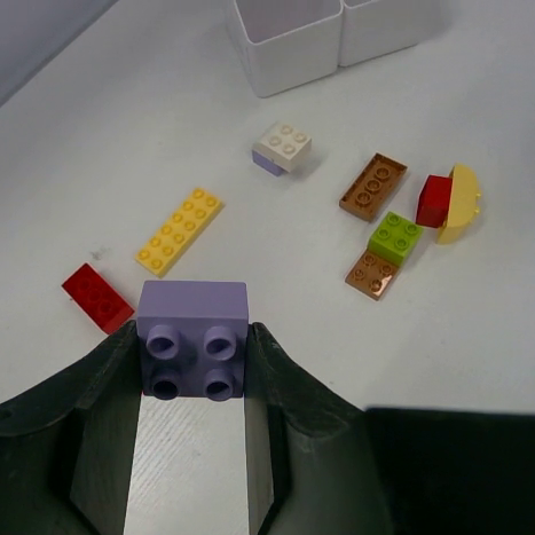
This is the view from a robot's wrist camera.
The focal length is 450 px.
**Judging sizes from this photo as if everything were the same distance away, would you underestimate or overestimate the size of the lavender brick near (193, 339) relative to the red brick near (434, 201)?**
overestimate

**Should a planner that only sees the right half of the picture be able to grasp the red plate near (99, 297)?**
no

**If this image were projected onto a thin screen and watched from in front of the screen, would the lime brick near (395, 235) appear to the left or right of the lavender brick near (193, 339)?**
right

